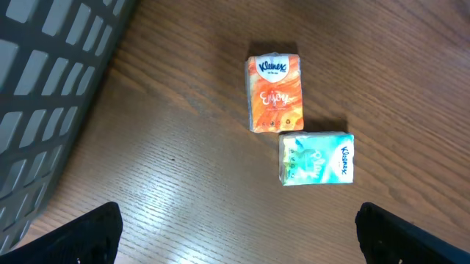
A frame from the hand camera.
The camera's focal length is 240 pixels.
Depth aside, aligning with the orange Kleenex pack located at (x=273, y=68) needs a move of 0.036m to the right and 0.027m up.
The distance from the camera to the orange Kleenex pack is 0.229m.
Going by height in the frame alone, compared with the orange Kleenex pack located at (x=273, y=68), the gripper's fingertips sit lower.
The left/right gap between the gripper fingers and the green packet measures 0.079m to the right.
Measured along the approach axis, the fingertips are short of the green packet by 0.133m.
